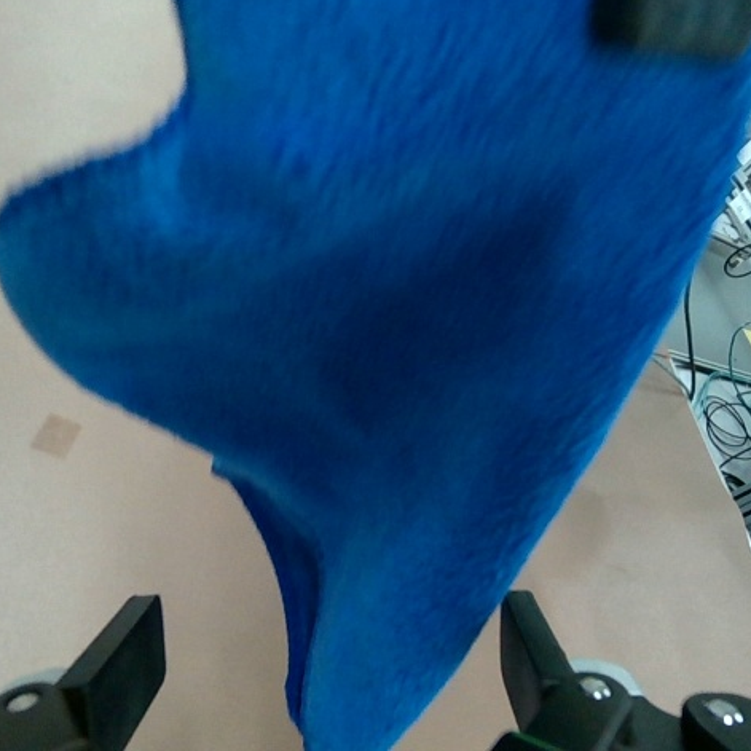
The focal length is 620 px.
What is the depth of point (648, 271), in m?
0.102
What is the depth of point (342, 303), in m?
0.125
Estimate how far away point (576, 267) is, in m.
0.105
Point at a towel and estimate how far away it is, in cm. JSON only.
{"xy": [401, 338], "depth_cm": 12.7}
